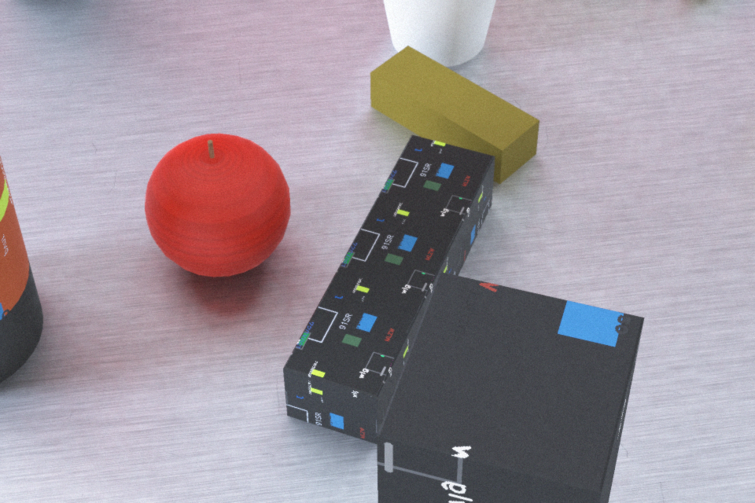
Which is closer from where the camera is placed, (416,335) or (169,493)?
(416,335)

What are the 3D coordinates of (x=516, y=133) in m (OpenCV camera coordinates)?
(0.076, -0.065, 0.804)

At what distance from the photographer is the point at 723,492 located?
0.68 metres

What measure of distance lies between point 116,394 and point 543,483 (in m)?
0.34

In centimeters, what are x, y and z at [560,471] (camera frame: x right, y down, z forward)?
(5.4, 6.5, 43.2)

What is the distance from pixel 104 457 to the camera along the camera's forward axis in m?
0.69

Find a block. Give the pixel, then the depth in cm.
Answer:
(453,110), 81.7 cm

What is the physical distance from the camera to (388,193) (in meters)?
0.76

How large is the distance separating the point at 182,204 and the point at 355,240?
8.8 centimetres

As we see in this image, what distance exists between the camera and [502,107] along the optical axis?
818 mm

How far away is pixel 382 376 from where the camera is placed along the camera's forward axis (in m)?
0.68

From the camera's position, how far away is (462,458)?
437 mm

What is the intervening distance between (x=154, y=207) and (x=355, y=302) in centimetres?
11.5

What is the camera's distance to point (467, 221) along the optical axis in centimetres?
75.3

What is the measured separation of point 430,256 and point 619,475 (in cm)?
14.0

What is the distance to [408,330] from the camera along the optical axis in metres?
0.69

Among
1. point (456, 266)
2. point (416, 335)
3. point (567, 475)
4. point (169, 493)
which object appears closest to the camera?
point (567, 475)

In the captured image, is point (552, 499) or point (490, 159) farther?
point (490, 159)
